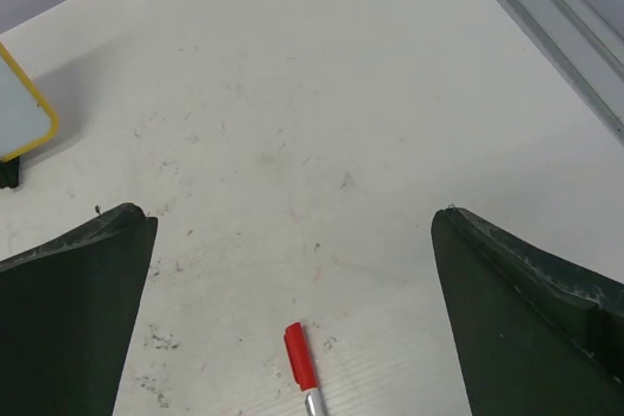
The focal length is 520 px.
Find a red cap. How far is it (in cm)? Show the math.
Location: (303, 371)
Edges: (291, 325), (308, 389)
Size in the image = √((308 − 291)² + (389 − 325)²) = 66 px
Physical size ≈ 4.1 cm
Depth = focal length × physical size ÷ size in the image = 520 × 4.1 ÷ 66 = 32.3 cm
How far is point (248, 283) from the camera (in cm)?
37.6
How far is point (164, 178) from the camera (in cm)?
44.5
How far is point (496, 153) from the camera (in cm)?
37.0
